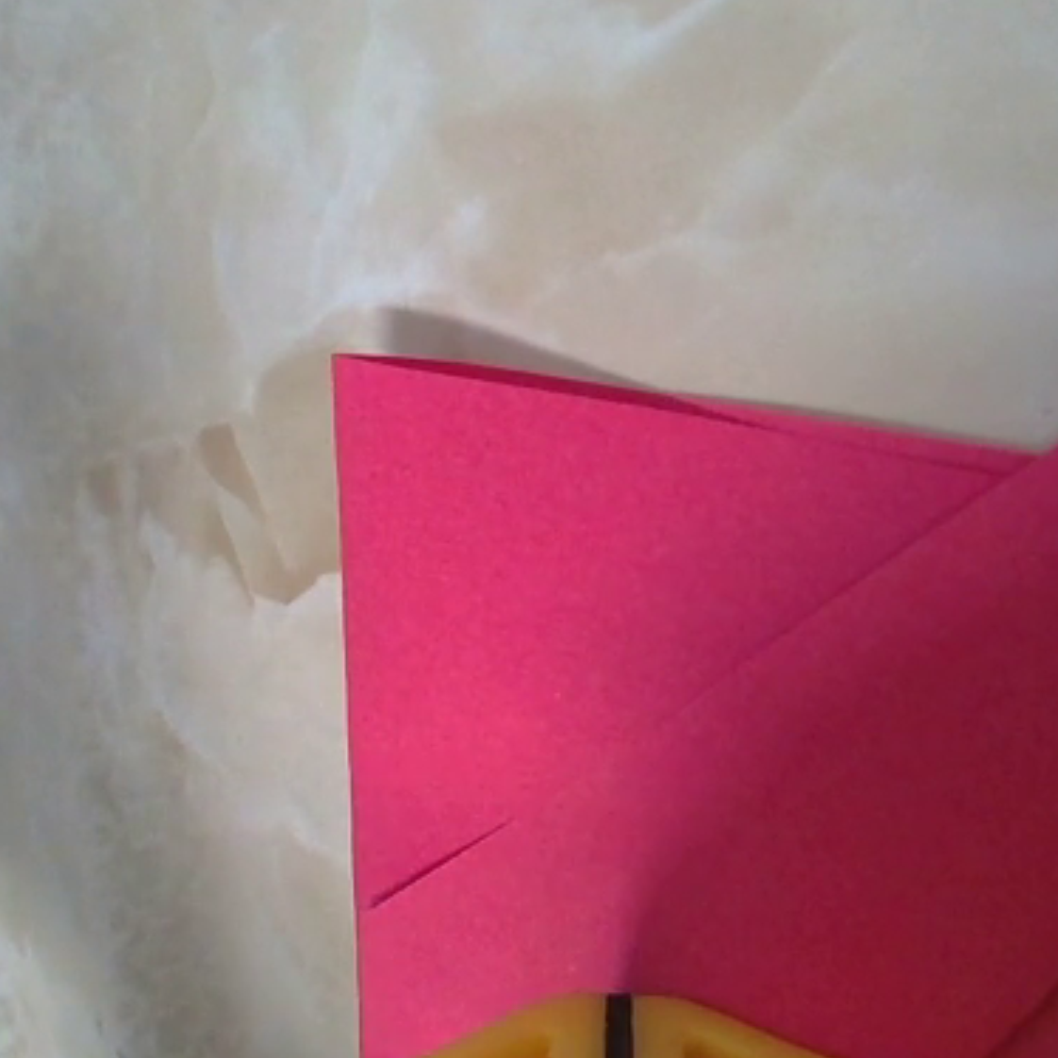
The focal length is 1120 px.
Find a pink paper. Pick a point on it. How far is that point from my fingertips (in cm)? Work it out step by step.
Where the fingertips would meet: at (627, 1052), depth ≈ 9.3 cm
Pink paper: at (861, 852), depth ≈ 7.7 cm
Ahead = object depth − fingertip depth = 7.7 − 9.3 = -1.6 cm
Right of the fingertips ≈ 1.6 cm
Down from the fingertips ≈ -2.0 cm
Total distance = √(ahead² + right² + down²) = √((-1.6)² + 1.6² + (-2.0)²) = 3.0 cm
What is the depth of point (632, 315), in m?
0.08
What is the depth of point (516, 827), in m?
0.10
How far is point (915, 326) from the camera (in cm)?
6.6
